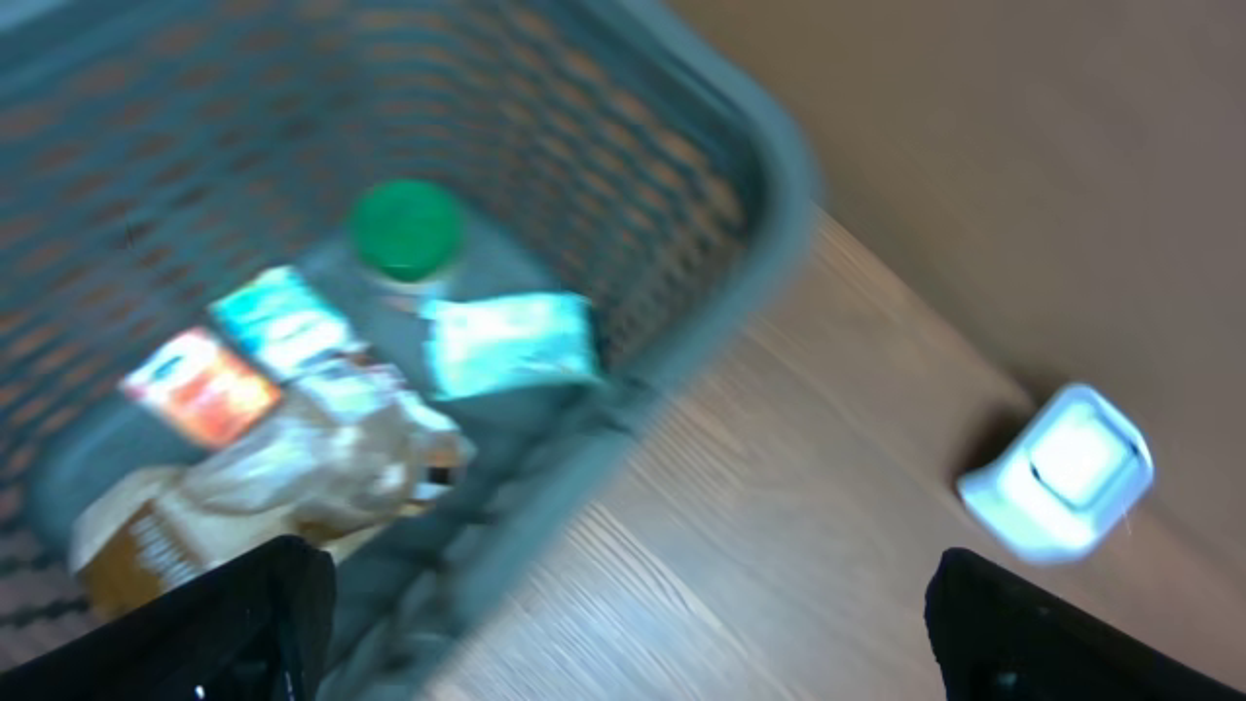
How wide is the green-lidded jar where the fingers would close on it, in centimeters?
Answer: I'd say 7.2 centimetres.
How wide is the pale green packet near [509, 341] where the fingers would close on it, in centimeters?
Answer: I'd say 6.9 centimetres.
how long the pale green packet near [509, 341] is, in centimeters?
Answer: Looks like 12.2 centimetres.
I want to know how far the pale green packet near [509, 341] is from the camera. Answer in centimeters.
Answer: Maybe 46.9 centimetres.
